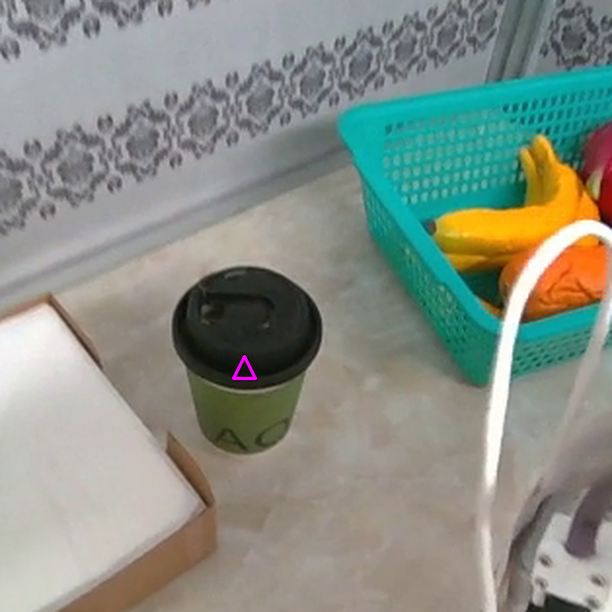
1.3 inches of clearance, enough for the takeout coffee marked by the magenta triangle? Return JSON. {"estimate": false}
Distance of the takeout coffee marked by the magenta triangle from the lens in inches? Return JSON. {"estimate_in": 17.0}
